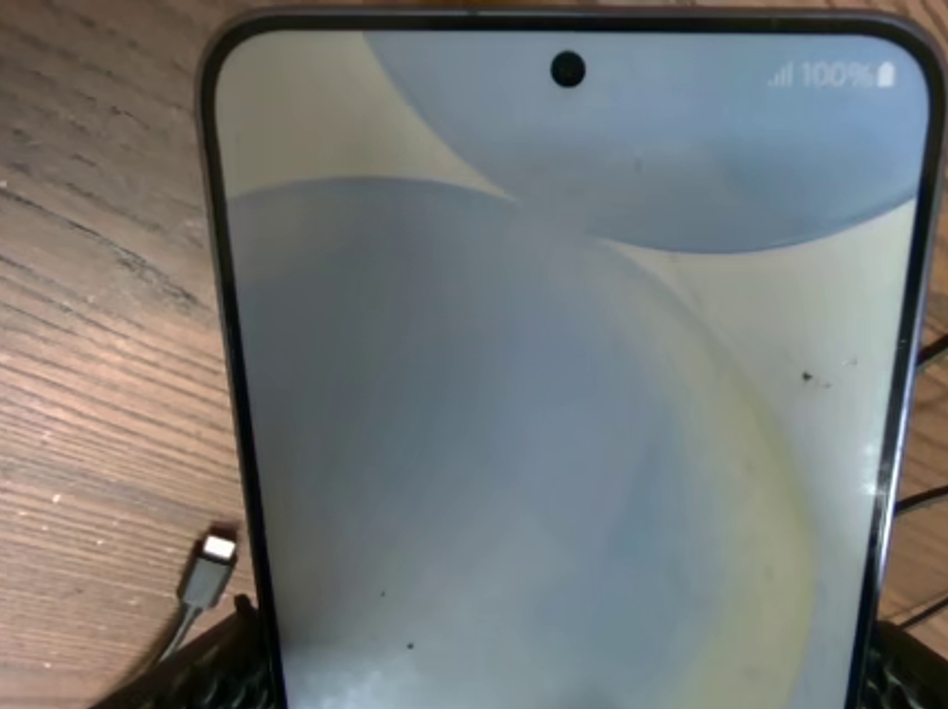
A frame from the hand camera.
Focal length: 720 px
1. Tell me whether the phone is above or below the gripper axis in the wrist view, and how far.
up 36 millimeters
